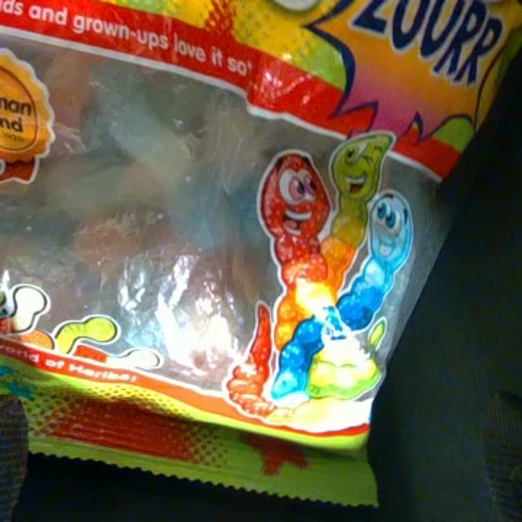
How far must the jaws travel forward to reach the level of the Haribo bag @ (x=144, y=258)?
1. 1.4 cm
2. 1.9 cm
3. 2.7 cm
4. 3.7 cm
4
How should the TCP move vertically in its camera image, up or down, to point straight at the Haribo bag?
1. down
2. up
2
What's the sideways correction so the jaws line up with the Haribo bag?
1. 2.7 cm to the left
2. 2.7 cm to the right
1
